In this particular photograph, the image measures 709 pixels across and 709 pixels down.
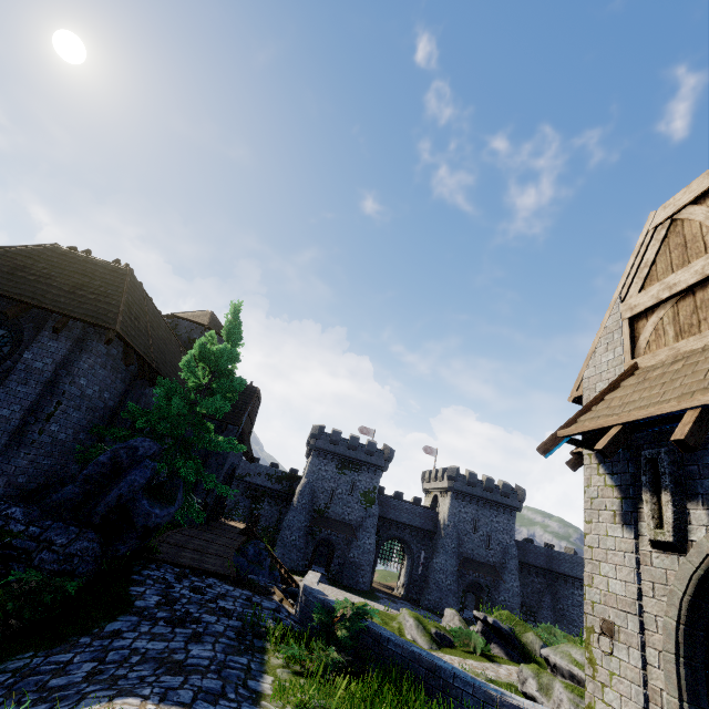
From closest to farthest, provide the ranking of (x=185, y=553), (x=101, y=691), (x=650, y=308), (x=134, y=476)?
(x=101, y=691)
(x=650, y=308)
(x=134, y=476)
(x=185, y=553)

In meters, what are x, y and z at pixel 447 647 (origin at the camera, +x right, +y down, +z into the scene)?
(4.60, 14.58, 17.64)

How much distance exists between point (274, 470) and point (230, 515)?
744cm

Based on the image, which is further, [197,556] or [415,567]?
[415,567]

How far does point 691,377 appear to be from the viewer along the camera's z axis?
4.51 metres

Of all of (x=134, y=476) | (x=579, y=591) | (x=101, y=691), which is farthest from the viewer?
(x=579, y=591)

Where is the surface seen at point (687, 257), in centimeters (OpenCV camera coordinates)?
(538, -157, 573)

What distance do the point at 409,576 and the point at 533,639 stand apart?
3054 centimetres

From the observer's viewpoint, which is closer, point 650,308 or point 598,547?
point 598,547

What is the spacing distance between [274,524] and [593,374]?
156 feet

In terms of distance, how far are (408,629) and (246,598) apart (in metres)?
12.6

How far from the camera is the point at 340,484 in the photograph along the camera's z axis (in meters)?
46.7

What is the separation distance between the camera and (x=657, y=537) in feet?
15.2

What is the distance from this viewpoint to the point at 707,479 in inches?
174

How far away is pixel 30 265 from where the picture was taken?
40.4 ft

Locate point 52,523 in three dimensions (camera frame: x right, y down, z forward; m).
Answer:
(-7.84, 4.39, 9.20)

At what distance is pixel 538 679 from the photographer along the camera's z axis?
12.2 meters

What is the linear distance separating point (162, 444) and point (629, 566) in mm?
13282

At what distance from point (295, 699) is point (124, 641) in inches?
131

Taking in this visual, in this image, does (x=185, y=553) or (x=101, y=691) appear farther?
(x=185, y=553)

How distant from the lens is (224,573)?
444 inches

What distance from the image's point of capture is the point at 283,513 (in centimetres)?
4694

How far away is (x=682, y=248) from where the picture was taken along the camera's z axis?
5.85 m
